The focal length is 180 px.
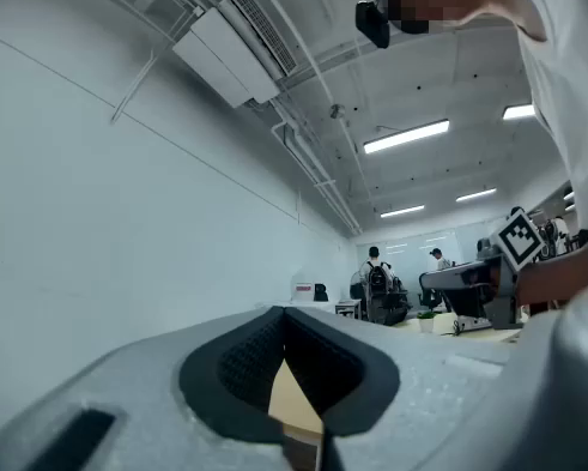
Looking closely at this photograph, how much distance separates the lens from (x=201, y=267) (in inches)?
50.62

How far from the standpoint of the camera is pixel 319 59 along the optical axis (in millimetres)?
1453

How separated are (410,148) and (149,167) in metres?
4.48

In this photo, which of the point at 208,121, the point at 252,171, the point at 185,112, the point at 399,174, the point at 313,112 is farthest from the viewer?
the point at 399,174

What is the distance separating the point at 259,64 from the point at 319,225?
3.11 meters

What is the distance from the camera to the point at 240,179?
5.991 ft

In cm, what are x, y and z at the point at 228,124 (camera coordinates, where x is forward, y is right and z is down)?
(174.5, -74.0, -126.1)

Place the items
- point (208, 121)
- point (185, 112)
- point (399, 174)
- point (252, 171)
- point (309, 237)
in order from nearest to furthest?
point (185, 112)
point (208, 121)
point (252, 171)
point (309, 237)
point (399, 174)

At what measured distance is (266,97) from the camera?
1.50 m

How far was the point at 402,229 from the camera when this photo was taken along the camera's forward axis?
17.369 feet

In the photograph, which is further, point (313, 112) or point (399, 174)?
point (399, 174)

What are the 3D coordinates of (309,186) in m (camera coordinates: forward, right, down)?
(3.781, 0.341, -1.054)

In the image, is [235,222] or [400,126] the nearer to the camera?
[235,222]

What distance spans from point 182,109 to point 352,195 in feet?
16.53

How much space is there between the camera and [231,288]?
4.988 ft

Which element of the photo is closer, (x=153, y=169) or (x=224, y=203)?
(x=153, y=169)

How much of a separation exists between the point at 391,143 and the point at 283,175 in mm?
1665

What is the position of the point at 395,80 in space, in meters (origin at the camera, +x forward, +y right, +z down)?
(1.927, 1.544, -2.219)

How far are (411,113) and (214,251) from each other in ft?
12.01

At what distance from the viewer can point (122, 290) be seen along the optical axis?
76.1 cm

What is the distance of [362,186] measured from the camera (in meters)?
4.88

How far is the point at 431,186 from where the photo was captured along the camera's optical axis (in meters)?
4.37

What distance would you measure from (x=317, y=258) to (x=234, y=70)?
124.19 inches
